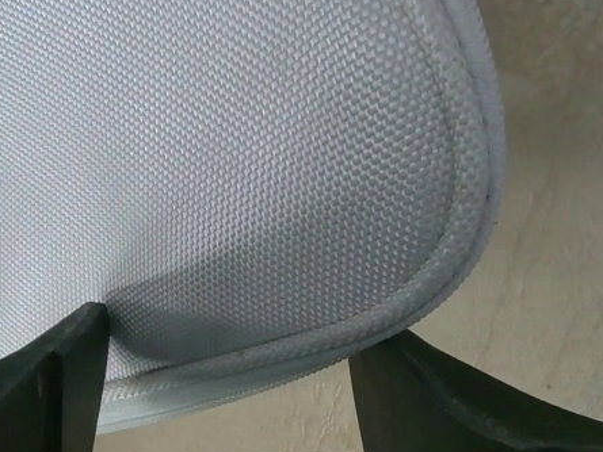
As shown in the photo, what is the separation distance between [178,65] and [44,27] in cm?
3.4

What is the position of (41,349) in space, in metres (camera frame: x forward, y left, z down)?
(0.101, 0.047, 0.022)

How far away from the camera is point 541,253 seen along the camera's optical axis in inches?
7.50

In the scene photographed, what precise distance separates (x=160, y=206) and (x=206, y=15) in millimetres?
41

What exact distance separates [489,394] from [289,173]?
5.1 cm

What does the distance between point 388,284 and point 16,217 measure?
0.322 ft

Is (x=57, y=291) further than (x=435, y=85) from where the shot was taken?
Yes

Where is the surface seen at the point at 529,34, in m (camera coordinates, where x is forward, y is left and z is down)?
(0.172, -0.062, -0.053)

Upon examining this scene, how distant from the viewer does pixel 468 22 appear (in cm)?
9.8

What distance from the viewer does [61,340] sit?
10.8cm

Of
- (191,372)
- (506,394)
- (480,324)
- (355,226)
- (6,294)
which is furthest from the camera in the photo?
(480,324)

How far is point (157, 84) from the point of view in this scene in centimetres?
11.8

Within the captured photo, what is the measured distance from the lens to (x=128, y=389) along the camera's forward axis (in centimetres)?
13.9

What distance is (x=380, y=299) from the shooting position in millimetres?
114

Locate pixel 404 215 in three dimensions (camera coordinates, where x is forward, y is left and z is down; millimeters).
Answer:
(108, -18, -2)

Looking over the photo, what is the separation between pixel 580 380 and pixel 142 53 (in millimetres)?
170

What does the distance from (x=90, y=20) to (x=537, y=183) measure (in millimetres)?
134

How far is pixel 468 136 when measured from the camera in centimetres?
10.0

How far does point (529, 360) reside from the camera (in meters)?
0.203

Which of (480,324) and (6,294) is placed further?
(480,324)

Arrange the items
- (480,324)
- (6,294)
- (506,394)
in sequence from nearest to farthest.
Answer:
1. (506,394)
2. (6,294)
3. (480,324)

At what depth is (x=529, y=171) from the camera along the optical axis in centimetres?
18.4

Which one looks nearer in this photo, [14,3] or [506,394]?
[506,394]
